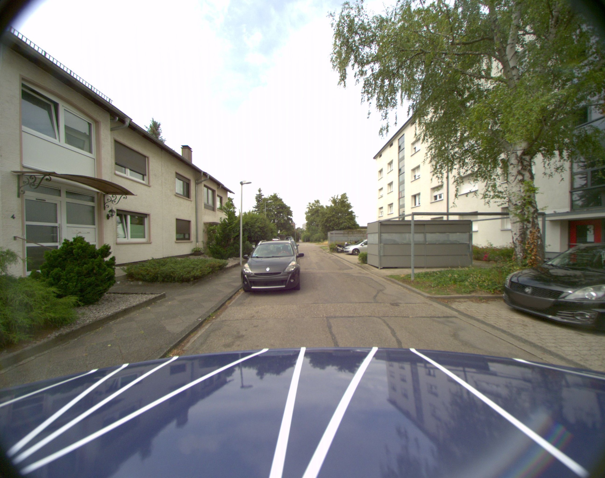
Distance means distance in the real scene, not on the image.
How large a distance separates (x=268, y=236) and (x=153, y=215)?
52.8 ft

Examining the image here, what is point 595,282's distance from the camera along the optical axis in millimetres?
3719

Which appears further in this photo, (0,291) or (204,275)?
(204,275)

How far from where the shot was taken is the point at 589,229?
9026mm

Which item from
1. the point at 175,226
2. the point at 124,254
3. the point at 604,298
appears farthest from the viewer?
the point at 175,226

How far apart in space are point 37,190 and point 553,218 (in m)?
18.4

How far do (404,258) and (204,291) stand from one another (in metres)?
8.59

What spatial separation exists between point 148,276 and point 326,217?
23.7 m

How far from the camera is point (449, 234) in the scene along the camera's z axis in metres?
9.99

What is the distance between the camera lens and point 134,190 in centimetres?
940

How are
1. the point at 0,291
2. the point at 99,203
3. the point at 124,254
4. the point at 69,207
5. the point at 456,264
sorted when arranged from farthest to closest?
1. the point at 456,264
2. the point at 124,254
3. the point at 99,203
4. the point at 69,207
5. the point at 0,291

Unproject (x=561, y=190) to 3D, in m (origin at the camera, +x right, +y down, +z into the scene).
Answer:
(11.77, -2.32, 9.71)

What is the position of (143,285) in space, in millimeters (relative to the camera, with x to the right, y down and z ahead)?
(-4618, 1267, 6126)

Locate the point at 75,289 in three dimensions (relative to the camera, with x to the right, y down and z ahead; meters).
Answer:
(-4.07, 0.85, 3.78)

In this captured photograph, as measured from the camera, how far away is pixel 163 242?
11413 millimetres

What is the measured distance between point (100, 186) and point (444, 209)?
21068mm

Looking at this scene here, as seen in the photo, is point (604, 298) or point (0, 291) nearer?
point (0, 291)

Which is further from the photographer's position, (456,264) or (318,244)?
(318,244)

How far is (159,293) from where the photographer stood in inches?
242

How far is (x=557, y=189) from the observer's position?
9846 mm

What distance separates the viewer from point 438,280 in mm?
6890

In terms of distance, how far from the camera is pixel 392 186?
28.0 m

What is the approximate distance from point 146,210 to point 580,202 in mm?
20389
